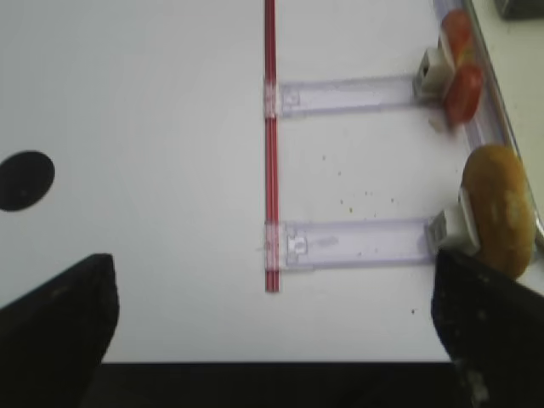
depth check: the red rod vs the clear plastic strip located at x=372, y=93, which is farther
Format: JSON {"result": "clear plastic strip"}
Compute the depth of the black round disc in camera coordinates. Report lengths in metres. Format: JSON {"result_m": 0.370}
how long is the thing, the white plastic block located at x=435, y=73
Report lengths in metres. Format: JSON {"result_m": 0.044}
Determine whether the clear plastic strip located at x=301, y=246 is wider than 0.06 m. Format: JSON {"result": false}
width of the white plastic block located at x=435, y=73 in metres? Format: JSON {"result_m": 0.027}
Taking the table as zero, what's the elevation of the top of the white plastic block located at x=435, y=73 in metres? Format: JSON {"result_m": 0.043}
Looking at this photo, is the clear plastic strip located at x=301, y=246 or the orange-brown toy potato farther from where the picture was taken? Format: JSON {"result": "clear plastic strip"}
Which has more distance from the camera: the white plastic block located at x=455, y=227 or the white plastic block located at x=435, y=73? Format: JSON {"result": "white plastic block located at x=435, y=73"}
